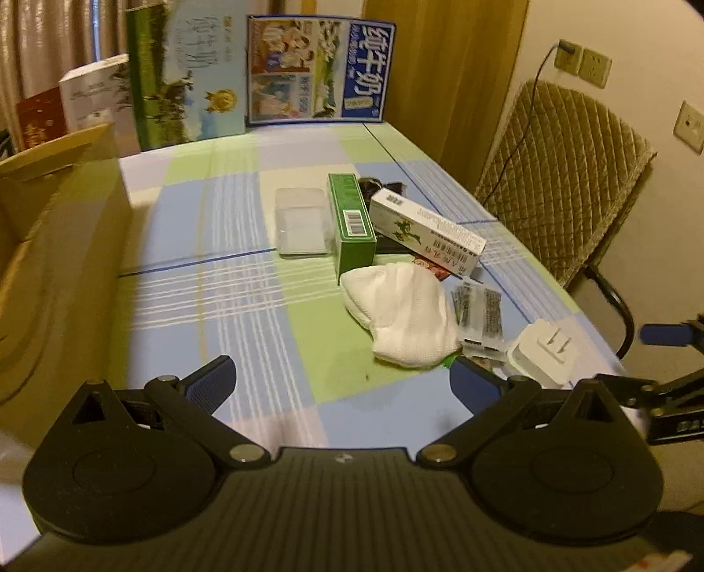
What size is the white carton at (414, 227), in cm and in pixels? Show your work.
Real span ≈ 12.5 cm
Opposite edges: (370, 204), (477, 260)
Span in pixels = √((477 - 370)² + (260 - 204)²) = 121 px
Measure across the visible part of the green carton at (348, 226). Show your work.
Real span ≈ 3.3 cm
Opposite edges: (334, 228), (371, 225)
Span in pixels = √((371 - 334)² + (228 - 225)²) = 37 px
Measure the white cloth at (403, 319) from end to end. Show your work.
Real span ≈ 8.5 cm
Opposite edges: (382, 266), (422, 367)
Span in pixels = √((422 - 382)² + (367 - 266)²) = 109 px
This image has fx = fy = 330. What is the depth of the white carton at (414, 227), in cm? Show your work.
Depth = focal length · real span / span in pixels = 330 · 12.5 / 121 = 34.1 cm
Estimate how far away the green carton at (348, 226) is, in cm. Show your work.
Depth = focal length · real span / span in pixels = 330 · 3.3 / 37 = 29.4 cm
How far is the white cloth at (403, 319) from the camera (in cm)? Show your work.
Depth = focal length · real span / span in pixels = 330 · 8.5 / 109 = 25.7 cm
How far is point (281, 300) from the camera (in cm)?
29.1
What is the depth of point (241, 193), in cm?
40.5
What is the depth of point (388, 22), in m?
0.484
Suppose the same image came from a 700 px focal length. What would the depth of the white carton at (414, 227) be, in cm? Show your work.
Depth = focal length · real span / span in pixels = 700 · 12.5 / 121 = 72.3 cm
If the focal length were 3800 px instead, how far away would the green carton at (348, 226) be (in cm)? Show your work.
Depth = focal length · real span / span in pixels = 3800 · 3.3 / 37 = 338.9 cm
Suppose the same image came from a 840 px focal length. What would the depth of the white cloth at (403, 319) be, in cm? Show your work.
Depth = focal length · real span / span in pixels = 840 · 8.5 / 109 = 65.5 cm
